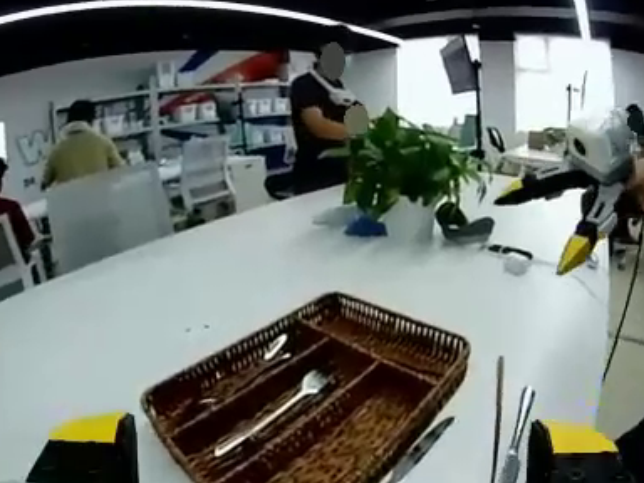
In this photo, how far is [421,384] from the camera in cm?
37.2

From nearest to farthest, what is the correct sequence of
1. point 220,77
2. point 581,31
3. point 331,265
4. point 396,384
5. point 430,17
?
point 396,384 < point 331,265 < point 581,31 < point 430,17 < point 220,77

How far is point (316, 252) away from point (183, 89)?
4.957 meters

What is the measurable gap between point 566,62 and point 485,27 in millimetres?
1429

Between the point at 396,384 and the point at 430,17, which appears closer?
the point at 396,384

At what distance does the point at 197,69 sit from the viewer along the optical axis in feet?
16.415

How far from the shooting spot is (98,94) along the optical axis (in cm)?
414.9

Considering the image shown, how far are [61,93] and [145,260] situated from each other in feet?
16.064

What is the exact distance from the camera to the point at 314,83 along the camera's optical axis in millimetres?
1593

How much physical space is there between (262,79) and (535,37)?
182.23 inches

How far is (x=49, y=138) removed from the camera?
12.447 feet

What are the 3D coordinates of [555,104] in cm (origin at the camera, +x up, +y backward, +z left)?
(206.6, -412.6, -341.9)

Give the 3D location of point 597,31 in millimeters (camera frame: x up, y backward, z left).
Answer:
(3090, -3231, -3879)

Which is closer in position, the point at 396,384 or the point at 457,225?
the point at 396,384

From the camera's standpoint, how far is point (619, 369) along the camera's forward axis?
118.3 centimetres

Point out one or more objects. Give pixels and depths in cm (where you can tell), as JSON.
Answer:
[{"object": "fork", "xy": [275, 410], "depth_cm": 39.0}, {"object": "wicker tray", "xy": [307, 415]}, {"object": "white table", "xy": [116, 319], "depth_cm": 61.9}, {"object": "thin stick", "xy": [497, 420], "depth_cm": 34.4}]

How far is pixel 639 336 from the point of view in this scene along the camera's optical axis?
1.321 metres

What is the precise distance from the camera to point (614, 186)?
29.1 cm
